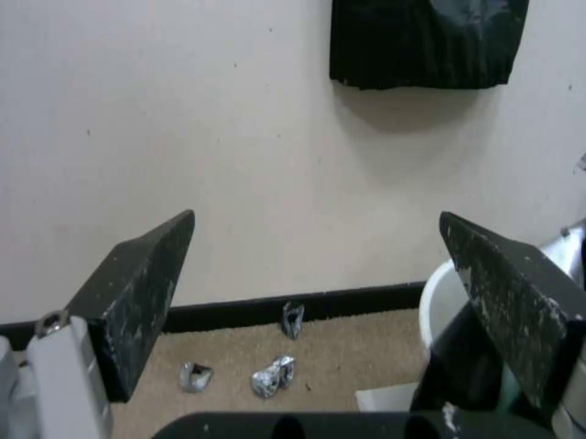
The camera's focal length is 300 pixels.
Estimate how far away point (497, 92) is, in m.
0.548
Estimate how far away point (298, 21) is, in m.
0.486
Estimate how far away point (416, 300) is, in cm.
70.4
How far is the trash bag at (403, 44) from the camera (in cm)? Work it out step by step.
Physical size ≈ 30.4 cm
Edge pixels: (330, 44), (519, 44)
Size in the image = 519 - 330 = 189 px
Depth = focal length · physical size / size in the image = 300 · 30.4 / 189 = 48.3 cm
